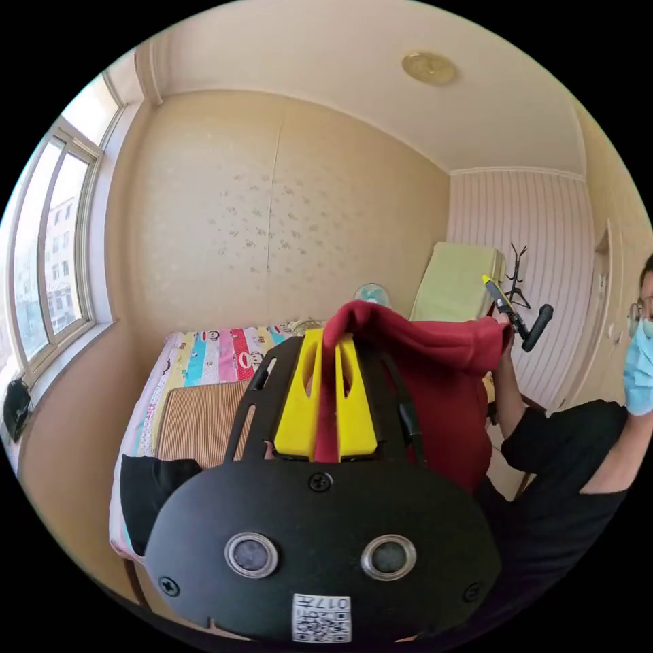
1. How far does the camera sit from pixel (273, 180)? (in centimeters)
about 129.0 centimeters
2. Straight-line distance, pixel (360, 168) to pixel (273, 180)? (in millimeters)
about 900 millimeters
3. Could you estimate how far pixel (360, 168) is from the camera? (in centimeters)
about 149.9 centimeters
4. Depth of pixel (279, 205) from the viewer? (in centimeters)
about 140.5 centimeters
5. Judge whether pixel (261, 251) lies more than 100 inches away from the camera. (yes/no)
no
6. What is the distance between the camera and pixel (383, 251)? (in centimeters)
about 199.5 centimeters
